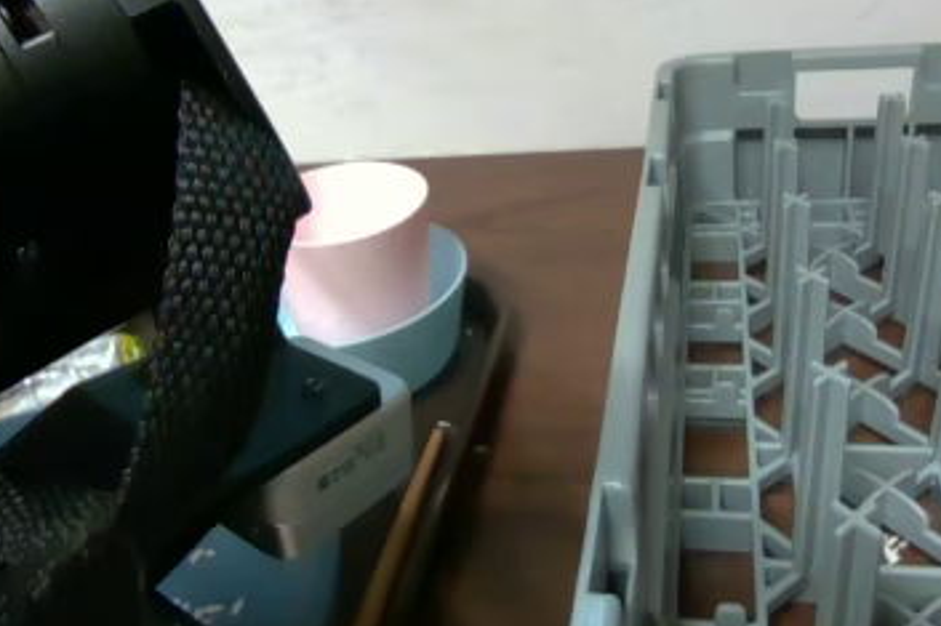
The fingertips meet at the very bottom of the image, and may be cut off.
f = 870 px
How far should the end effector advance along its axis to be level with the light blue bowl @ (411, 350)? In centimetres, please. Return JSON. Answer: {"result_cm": 25.2}
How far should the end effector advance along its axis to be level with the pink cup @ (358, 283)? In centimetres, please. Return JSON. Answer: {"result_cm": 24.6}
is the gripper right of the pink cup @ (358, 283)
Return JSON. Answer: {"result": true}
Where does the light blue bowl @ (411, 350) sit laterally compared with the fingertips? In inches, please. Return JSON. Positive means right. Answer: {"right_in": -2.4}
